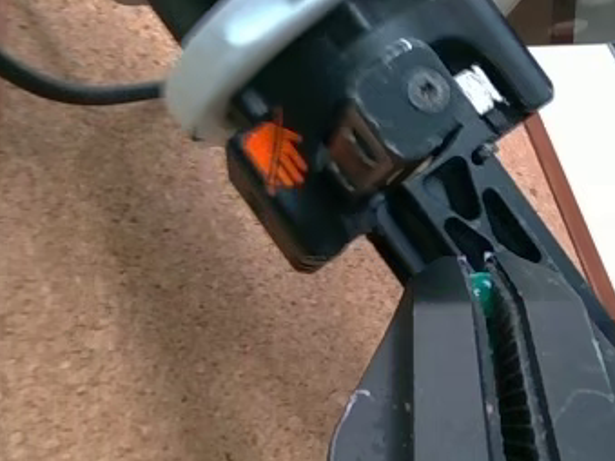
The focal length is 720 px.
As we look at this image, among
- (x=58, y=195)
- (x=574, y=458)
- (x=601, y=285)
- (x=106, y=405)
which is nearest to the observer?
(x=574, y=458)

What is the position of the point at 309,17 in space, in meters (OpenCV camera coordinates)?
(0.000, -0.038, 0.126)

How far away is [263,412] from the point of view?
195 millimetres

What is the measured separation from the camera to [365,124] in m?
0.117

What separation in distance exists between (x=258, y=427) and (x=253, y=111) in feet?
0.300

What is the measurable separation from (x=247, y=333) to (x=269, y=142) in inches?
3.25

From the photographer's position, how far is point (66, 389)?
0.171 metres

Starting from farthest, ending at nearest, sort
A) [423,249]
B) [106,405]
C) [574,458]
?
[106,405] > [423,249] > [574,458]

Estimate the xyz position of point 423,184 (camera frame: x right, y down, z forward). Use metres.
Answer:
(0.022, -0.009, 0.134)

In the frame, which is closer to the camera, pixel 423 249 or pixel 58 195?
pixel 423 249

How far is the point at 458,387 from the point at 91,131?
0.172m

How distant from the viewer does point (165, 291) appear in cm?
19.9

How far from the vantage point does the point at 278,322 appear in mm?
215

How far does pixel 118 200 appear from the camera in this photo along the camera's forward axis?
20.7cm

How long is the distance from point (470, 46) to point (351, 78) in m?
0.027

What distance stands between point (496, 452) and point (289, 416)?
14.2 cm

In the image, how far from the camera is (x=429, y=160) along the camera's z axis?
0.124 meters

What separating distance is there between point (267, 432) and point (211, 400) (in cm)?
1.8

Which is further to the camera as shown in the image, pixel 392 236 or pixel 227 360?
pixel 227 360

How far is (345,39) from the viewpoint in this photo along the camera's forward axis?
0.128m

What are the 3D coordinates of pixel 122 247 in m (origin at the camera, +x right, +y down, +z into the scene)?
(-0.049, 0.005, 0.199)

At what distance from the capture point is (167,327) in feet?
0.636

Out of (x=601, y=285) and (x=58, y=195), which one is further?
(x=601, y=285)
